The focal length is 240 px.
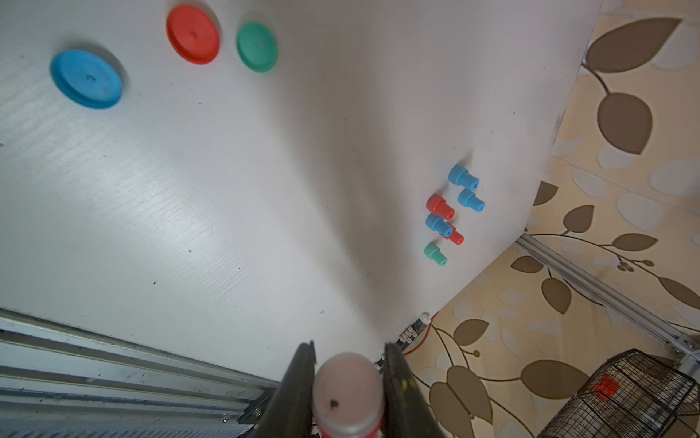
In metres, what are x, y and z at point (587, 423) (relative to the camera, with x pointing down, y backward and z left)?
(0.417, -0.528, -0.519)

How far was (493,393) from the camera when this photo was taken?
631 millimetres

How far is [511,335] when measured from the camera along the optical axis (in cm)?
68.3

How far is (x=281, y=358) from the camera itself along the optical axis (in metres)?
0.395

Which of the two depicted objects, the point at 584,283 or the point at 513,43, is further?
the point at 584,283

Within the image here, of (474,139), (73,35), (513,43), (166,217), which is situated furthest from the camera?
(474,139)

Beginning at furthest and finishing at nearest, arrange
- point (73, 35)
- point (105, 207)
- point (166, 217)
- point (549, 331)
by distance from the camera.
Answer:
1. point (549, 331)
2. point (166, 217)
3. point (105, 207)
4. point (73, 35)

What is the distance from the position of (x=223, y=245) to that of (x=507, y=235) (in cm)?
75.9

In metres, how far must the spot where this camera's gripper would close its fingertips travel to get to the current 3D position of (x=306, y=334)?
0.335

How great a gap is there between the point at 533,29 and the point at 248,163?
37.5cm

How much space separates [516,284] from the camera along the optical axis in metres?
0.743

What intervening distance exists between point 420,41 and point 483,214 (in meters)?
0.403

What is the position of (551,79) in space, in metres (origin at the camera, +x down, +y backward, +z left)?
(-0.206, -0.387, -0.322)

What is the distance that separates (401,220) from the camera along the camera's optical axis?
1.219 ft

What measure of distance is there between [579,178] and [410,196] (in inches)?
18.57

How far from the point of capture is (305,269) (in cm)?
31.4

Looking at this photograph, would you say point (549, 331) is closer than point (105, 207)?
No

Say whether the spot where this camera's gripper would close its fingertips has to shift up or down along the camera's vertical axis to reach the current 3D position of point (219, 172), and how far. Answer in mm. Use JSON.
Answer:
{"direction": "up", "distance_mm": 84}

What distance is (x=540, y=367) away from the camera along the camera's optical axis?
625 mm

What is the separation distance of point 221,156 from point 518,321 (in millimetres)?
833

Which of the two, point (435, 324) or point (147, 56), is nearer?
point (147, 56)

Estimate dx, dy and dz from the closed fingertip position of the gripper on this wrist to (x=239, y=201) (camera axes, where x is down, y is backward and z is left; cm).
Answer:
(-6.4, -12.2, 9.7)

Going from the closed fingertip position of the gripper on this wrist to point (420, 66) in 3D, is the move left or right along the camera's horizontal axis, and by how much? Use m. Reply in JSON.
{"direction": "right", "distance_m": 0.072}

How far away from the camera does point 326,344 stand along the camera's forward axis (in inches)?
17.94

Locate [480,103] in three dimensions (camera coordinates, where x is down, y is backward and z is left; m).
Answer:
(-0.142, -0.325, -0.176)

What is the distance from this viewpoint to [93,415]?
0.254 m

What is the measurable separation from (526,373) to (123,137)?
87.4 cm
